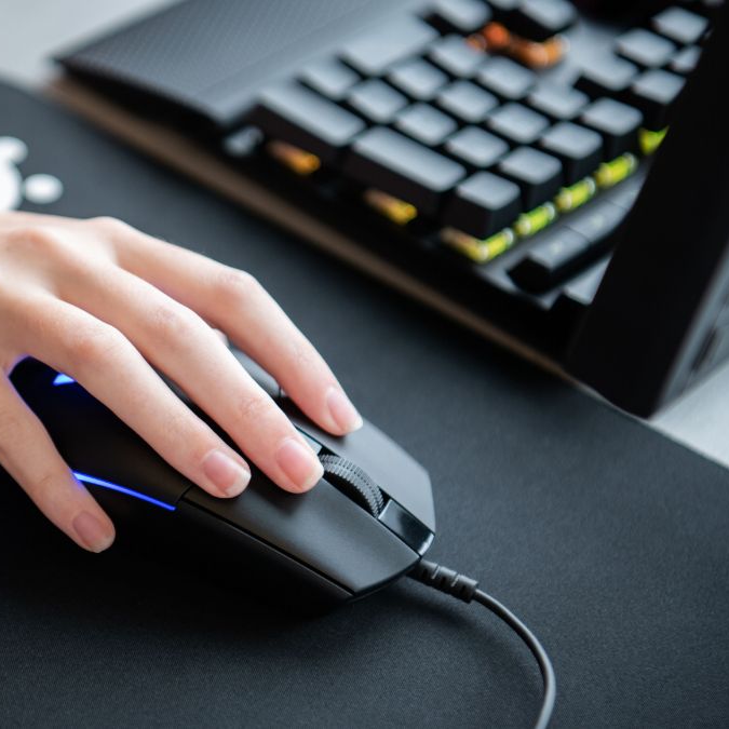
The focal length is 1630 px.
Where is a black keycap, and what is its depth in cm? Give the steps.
Position in the image: (402, 169)
Opposite edges: (350, 148), (453, 187)
Span in the image = sqrt((453 - 350)^2 + (187 - 148)^2) = 110 px
Real span: about 3.2 cm
Distance from the camera = focal length * real span / span in the image = 1630 * 3.2 / 110 = 47.4 cm
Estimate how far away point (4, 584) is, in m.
0.412
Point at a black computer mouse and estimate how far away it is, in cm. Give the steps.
Position in the image: (260, 517)
Opposite edges: (15, 386), (423, 549)
Span in the image = sqrt((423 - 15)^2 + (549 - 386)^2) = 439 px
Real span: about 10.9 cm
Distance from the camera = focal length * real span / span in the image = 1630 * 10.9 / 439 = 40.5 cm
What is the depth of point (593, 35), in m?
0.548
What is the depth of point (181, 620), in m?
0.405
